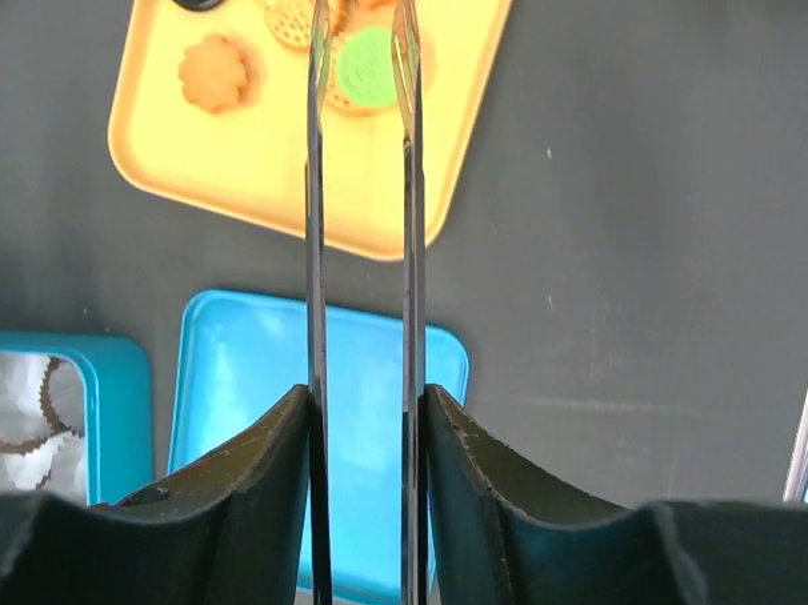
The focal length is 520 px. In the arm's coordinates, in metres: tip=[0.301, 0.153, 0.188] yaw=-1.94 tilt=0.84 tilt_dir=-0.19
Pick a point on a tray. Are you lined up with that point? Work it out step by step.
Tray: pixel (262, 173)
Spot straight below the gripper: (422, 347)
Offset right in the picture ≈ -0.102 m
Offset up in the picture ≈ 0.104 m
Picture right, in the arm's axes = (cos(yaw), sin(yaw)) = (cos(-1.94), sin(-1.94)) = (-0.361, -0.933)
Picture up, in the arm's axes = (-sin(yaw), cos(yaw)) = (0.933, -0.361)
Move = offset right · picture right + offset up · picture up = -0.102 · (-0.361, -0.933) + 0.104 · (0.933, -0.361) = (0.134, 0.058) m
New position = tip + move = (0.301, 0.153) + (0.134, 0.058) = (0.435, 0.211) m
Distance to move = √(0.134² + 0.058²) = 0.146 m
Lined up (within 0.02 m)? 0.146 ≥ 0.02, so no
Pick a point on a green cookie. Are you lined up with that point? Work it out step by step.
Green cookie: pixel (366, 64)
Spot straight below the gripper: (422, 347)
Offset right in the picture ≈ -0.034 m
Offset up in the picture ≈ 0.162 m
Picture right, in the arm's axes = (cos(yaw), sin(yaw)) = (cos(-1.94), sin(-1.94)) = (-0.361, -0.933)
Picture up, in the arm's axes = (-sin(yaw), cos(yaw)) = (0.933, -0.361)
Move = offset right · picture right + offset up · picture up = -0.034 · (-0.361, -0.933) + 0.162 · (0.933, -0.361) = (0.163, -0.027) m
New position = tip + move = (0.301, 0.153) + (0.163, -0.027) = (0.464, 0.126) m
Distance to move = √(0.163² + (-0.027)²) = 0.165 m
Lined up (within 0.02 m)? 0.165 ≥ 0.02, so no
